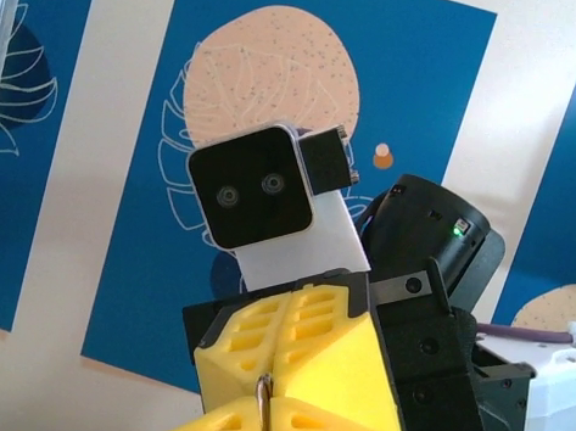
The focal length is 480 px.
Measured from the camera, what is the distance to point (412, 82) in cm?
65.3

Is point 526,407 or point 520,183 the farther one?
point 520,183

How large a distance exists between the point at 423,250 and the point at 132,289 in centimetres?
52.7

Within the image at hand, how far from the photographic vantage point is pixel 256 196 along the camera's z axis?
181mm

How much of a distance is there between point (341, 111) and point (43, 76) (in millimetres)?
417

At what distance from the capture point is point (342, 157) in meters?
0.18

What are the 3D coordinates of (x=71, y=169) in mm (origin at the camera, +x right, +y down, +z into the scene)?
(-307, -65, 665)

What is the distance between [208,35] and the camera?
2.149ft

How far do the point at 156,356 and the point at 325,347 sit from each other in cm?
62.0

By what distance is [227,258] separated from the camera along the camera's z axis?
66.6 centimetres

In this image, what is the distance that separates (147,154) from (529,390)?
0.55 meters

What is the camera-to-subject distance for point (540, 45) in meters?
0.65

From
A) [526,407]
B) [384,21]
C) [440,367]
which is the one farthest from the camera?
[384,21]

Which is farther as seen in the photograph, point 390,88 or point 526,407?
point 390,88

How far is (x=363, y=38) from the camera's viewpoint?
652mm

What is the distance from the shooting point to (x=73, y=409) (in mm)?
678

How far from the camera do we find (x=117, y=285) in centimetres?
67.0

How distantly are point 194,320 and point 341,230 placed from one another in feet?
0.22

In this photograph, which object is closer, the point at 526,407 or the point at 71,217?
the point at 526,407

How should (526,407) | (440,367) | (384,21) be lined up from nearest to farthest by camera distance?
(440,367) < (526,407) < (384,21)

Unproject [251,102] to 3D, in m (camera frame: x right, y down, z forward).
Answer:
(-0.050, -0.152, 0.658)

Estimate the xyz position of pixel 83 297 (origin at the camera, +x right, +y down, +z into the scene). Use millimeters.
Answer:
(-296, 119, 671)

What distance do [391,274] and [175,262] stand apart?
52.2 cm
